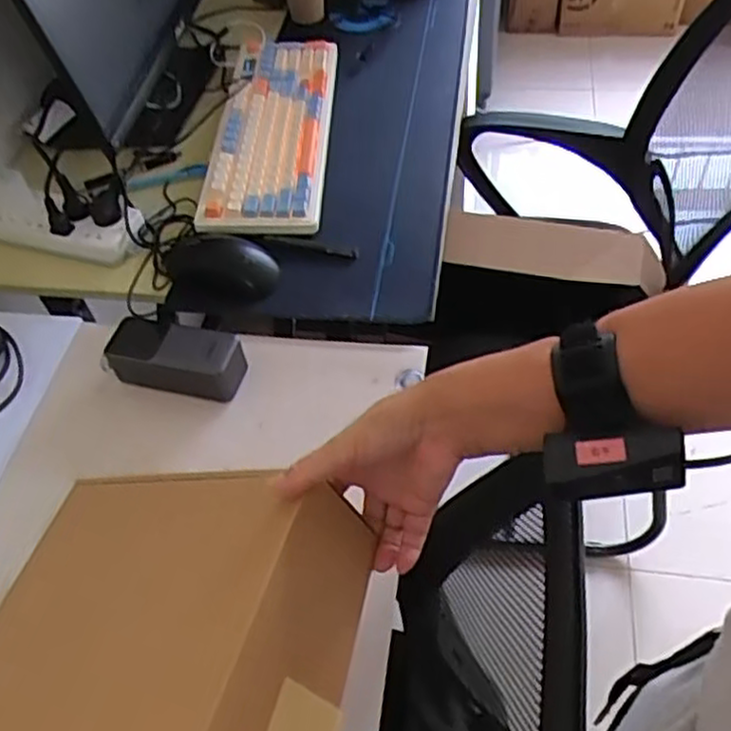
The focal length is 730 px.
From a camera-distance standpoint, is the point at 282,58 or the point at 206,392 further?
the point at 282,58

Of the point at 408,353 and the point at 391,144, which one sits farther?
the point at 391,144

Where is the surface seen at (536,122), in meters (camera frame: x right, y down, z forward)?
(0.289, -0.409, 1.233)

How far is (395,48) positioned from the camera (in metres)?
1.13

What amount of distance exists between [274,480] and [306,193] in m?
0.51

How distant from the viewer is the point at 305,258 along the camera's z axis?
33.12 inches

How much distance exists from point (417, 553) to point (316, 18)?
3.362 feet

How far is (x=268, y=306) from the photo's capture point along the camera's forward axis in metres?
0.81

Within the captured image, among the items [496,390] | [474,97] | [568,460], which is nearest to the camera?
[568,460]

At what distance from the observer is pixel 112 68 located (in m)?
0.87

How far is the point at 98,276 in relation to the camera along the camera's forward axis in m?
0.85

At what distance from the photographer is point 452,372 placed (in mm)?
439

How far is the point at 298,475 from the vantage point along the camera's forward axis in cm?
43.8

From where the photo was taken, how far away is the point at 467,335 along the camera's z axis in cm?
92.2

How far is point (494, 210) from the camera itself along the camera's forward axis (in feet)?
4.40

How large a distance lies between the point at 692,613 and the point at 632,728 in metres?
1.08

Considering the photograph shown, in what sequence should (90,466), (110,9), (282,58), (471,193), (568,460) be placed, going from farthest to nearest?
(471,193) → (282,58) → (110,9) → (90,466) → (568,460)

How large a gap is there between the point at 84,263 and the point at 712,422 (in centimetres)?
70.9

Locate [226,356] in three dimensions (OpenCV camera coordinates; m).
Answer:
(-0.136, -0.009, 0.716)

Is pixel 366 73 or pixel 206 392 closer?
pixel 206 392

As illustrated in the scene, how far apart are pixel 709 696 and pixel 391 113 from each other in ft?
3.10

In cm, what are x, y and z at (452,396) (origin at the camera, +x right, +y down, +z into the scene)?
(5.2, 1.8, 43.7)

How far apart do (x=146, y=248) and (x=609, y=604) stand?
1051 millimetres
